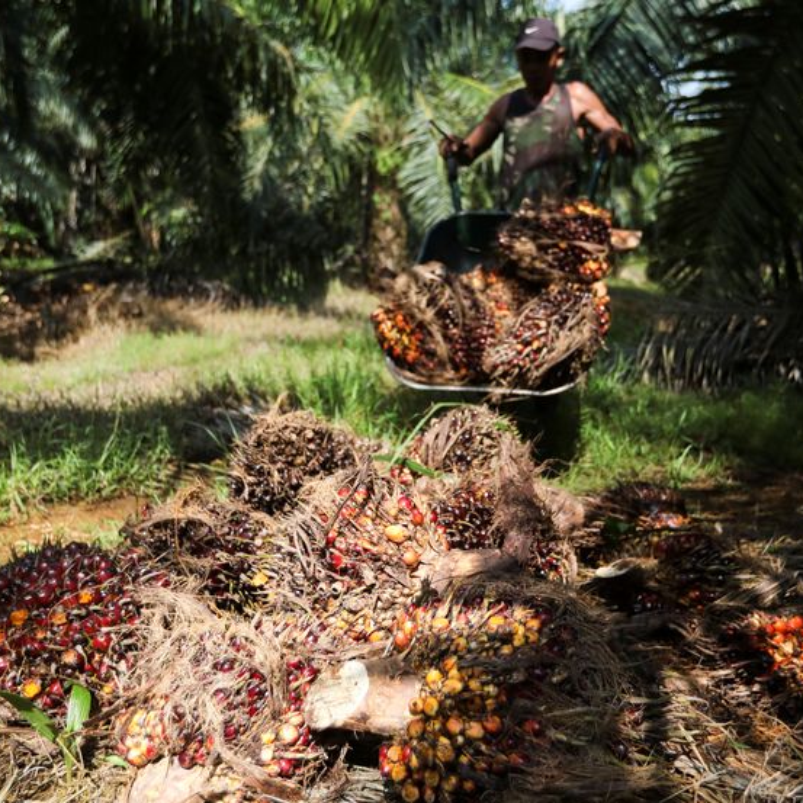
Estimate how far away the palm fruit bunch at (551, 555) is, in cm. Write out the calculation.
Endpoints: (552, 534), (552, 580)
Real span: about 13.5 cm
Span in pixels = 580 - 534 = 46 px
Focal length: about 790 px
Depth = focal length * real span / span in pixels = 790 * 13.5 / 46 = 231.8 cm
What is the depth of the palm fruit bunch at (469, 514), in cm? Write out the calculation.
Endpoints: (468, 480), (468, 549)
Real span: about 19.8 cm
Span in pixels = 549 - 480 = 69 px
Depth = focal length * real span / span in pixels = 790 * 19.8 / 69 = 226.7 cm
